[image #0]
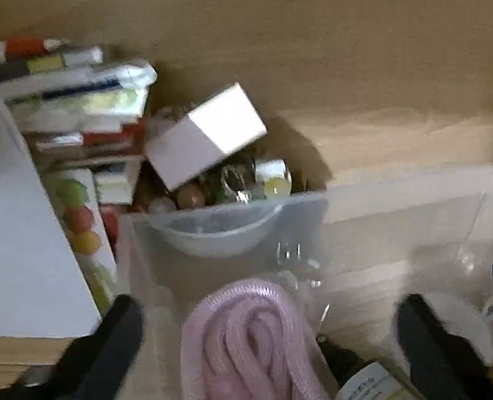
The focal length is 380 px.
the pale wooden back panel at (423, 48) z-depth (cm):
28
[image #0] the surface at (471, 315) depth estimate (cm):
18
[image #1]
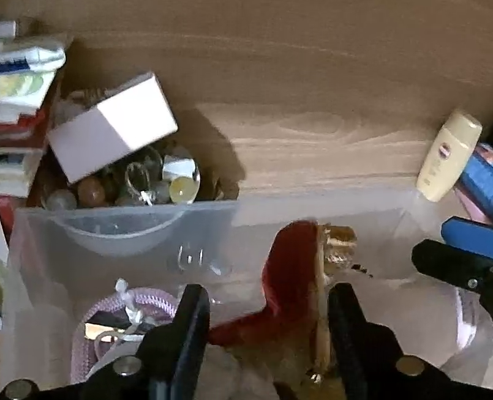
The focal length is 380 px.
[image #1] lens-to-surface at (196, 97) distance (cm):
27
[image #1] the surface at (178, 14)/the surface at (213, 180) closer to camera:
surface at (178, 14)
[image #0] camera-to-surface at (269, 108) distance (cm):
29
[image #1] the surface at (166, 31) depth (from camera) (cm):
23
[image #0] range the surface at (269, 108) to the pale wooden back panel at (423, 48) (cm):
15
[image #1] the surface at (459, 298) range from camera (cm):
17
